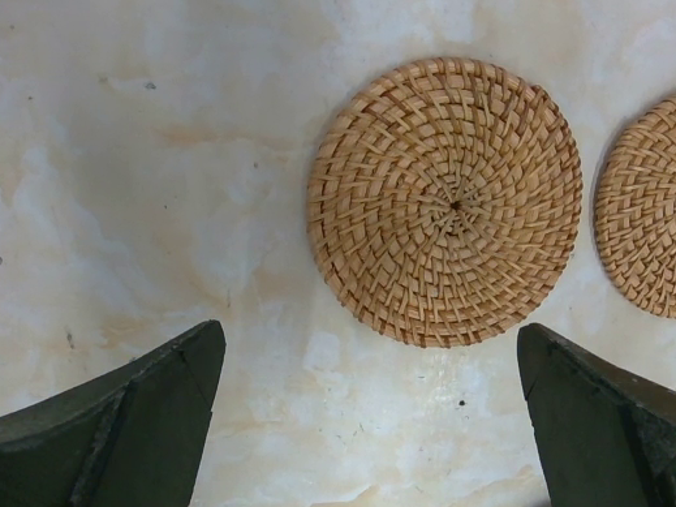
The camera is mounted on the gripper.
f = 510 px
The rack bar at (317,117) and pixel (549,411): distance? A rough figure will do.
No rack bar in view.
